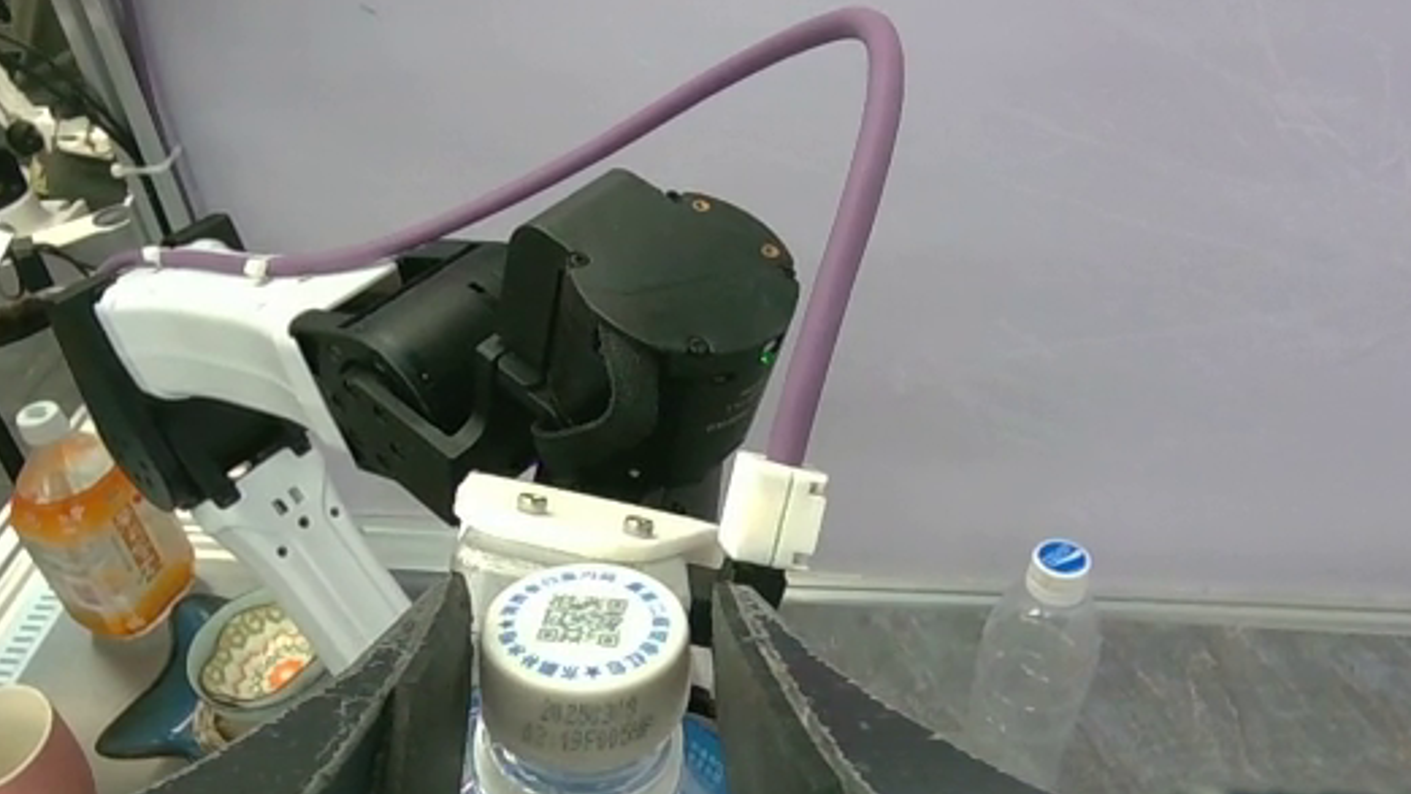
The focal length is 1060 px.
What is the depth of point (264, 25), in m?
0.659
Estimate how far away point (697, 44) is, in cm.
62.8
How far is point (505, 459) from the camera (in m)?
0.312
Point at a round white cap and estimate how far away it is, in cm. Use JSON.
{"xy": [586, 643], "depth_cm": 13.7}
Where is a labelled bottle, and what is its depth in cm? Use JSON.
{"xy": [1035, 665], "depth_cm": 59.7}
